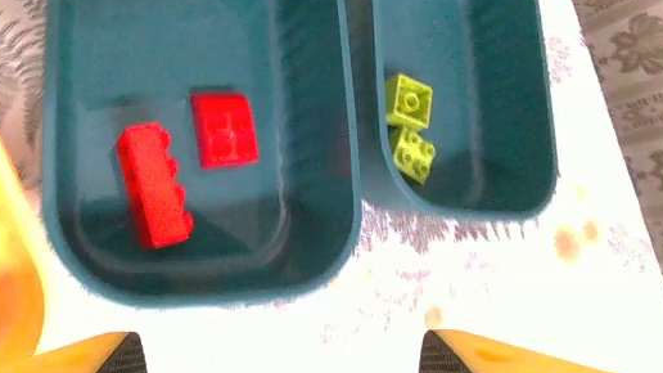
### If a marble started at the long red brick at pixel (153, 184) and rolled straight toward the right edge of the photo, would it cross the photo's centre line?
yes

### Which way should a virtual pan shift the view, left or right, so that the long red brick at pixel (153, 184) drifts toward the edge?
right

